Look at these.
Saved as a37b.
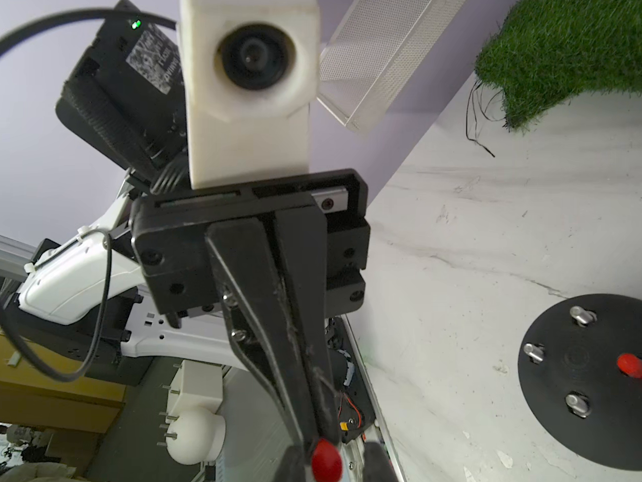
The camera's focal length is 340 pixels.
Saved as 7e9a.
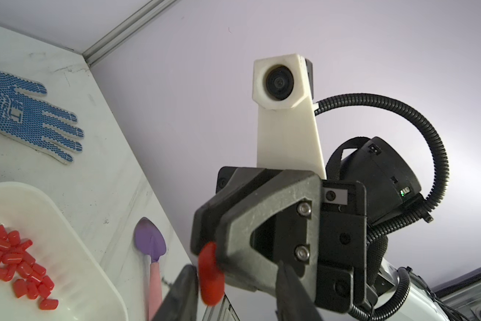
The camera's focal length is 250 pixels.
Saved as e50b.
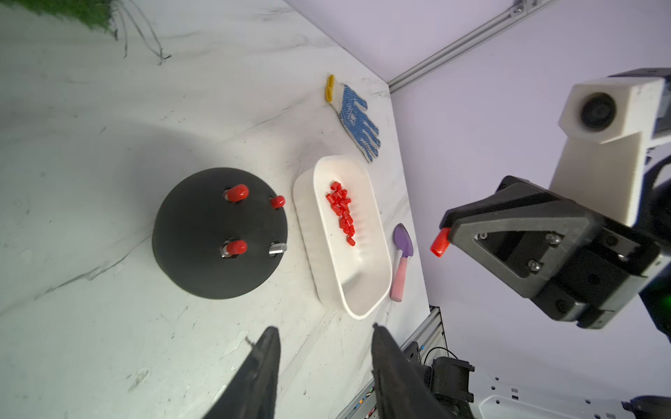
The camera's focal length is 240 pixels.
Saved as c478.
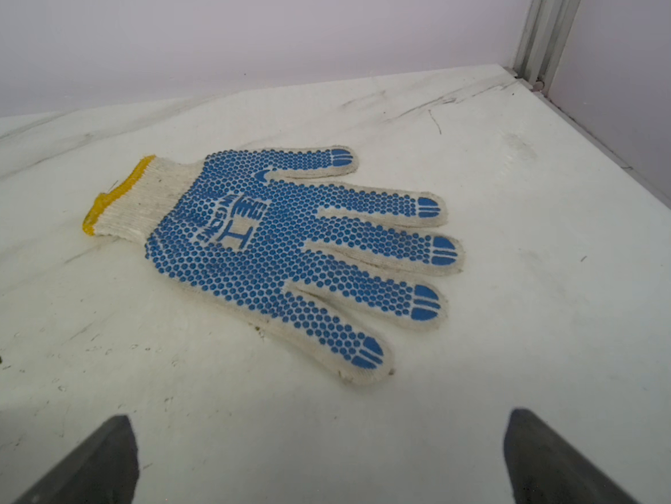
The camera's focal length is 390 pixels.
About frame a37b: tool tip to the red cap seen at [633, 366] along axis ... 10.0 cm
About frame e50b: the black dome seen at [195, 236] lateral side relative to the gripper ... left
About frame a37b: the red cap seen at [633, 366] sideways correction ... 18.5 cm to the right
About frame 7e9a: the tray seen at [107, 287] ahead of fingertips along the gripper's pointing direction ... 15.5 cm
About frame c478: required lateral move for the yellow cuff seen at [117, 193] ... left
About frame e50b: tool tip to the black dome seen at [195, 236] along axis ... 8.8 cm
